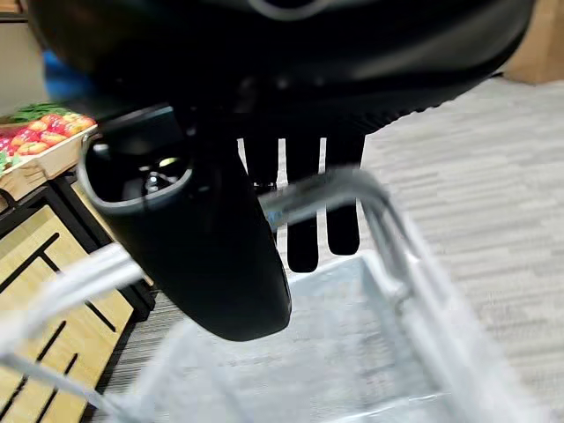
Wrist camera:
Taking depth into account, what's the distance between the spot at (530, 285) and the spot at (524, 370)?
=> 0.290 m.
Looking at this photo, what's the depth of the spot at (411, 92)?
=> 0.057 m.
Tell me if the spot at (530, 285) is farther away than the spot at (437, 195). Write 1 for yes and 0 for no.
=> 0
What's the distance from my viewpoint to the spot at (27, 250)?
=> 0.644 m.
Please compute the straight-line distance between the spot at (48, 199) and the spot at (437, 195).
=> 1.467 m.
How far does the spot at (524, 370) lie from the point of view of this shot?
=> 0.591 m.
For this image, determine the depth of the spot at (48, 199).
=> 0.719 m.
